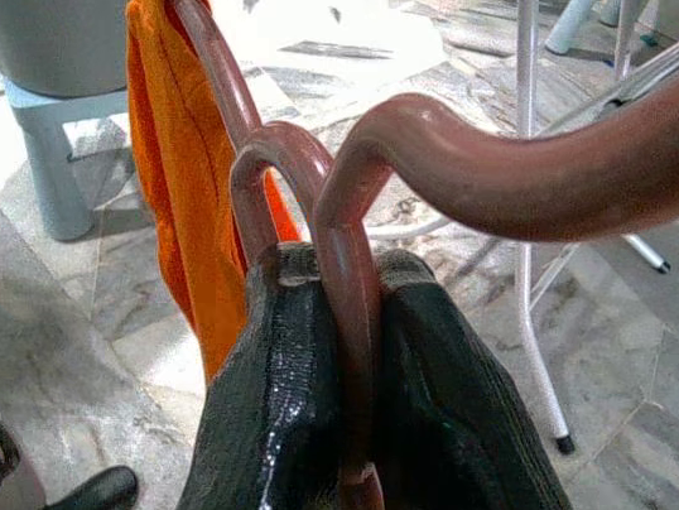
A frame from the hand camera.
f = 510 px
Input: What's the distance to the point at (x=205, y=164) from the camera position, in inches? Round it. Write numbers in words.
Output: six inches
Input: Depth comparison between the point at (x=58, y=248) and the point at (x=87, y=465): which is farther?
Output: the point at (x=58, y=248)
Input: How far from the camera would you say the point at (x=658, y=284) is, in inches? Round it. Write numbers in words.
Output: forty-two inches
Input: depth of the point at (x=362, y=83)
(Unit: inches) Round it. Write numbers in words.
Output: fifty-three inches
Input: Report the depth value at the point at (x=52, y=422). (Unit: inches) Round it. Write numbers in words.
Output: twenty-nine inches
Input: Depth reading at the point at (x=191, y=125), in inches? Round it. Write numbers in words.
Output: six inches
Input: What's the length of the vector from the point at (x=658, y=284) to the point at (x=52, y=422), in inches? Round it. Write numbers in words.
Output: forty-five inches
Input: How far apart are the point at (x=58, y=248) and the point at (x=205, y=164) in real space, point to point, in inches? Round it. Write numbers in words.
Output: thirty-five inches
